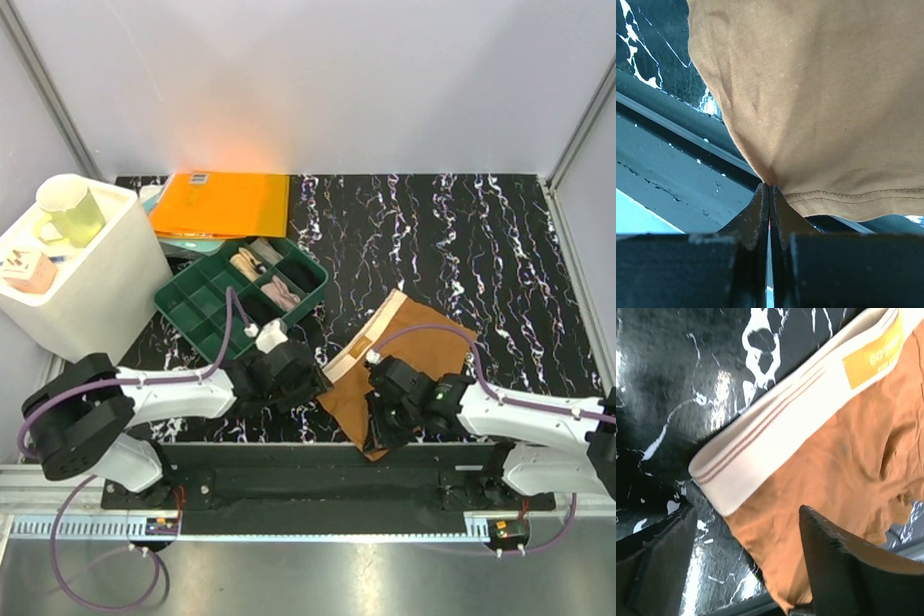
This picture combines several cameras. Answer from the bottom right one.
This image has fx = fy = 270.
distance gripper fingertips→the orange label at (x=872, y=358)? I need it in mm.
Estimated at 122 millimeters.

